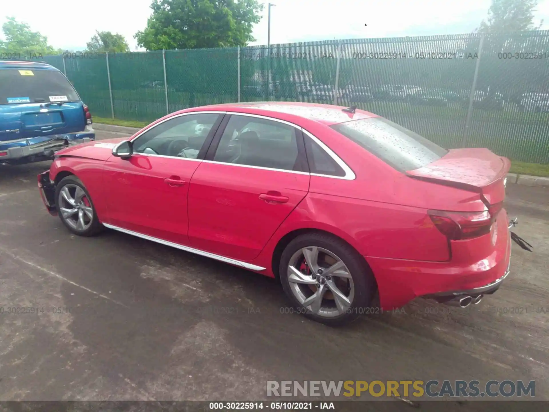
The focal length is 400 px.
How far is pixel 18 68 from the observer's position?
6.94 meters

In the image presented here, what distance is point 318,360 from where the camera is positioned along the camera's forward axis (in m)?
2.73

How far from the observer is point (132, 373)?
259 centimetres

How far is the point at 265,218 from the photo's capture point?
3.15 meters

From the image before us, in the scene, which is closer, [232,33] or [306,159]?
[306,159]

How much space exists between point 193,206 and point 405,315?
2014 mm

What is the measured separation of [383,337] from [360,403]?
27.0 inches

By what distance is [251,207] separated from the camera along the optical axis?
10.5ft

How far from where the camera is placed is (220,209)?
3396mm

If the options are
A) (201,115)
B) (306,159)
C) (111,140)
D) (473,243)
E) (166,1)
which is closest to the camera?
(473,243)

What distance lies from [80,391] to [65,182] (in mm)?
2948

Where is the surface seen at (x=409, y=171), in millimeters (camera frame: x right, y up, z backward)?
(936, 239, -2791)

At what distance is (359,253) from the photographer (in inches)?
111

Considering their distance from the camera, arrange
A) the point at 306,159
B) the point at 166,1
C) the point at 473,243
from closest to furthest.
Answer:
1. the point at 473,243
2. the point at 306,159
3. the point at 166,1

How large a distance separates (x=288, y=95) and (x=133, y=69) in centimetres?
676

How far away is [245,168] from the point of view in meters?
3.31

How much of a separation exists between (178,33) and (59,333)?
25002 millimetres

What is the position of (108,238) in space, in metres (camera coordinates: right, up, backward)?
(-1.96, -0.38, -4.76)

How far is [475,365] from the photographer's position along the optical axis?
270cm

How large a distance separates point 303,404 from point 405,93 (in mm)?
8612

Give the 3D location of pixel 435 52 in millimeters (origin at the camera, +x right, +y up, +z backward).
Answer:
(3607, 3435, -9000)

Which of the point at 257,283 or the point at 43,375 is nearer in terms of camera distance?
the point at 43,375

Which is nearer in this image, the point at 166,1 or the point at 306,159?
the point at 306,159
